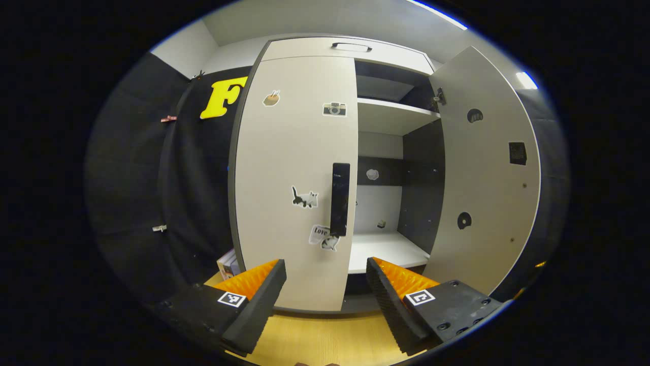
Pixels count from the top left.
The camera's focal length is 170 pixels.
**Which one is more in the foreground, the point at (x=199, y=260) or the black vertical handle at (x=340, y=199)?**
the black vertical handle at (x=340, y=199)

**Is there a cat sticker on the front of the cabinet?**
Yes, there is.

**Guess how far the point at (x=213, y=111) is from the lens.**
approximately 65 centimeters

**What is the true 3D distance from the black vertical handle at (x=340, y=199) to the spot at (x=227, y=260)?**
approximately 51 centimeters

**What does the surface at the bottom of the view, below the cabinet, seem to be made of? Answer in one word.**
Wood

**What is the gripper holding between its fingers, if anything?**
The gripper isn't holding anything.

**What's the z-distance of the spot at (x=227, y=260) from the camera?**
approximately 46 centimeters

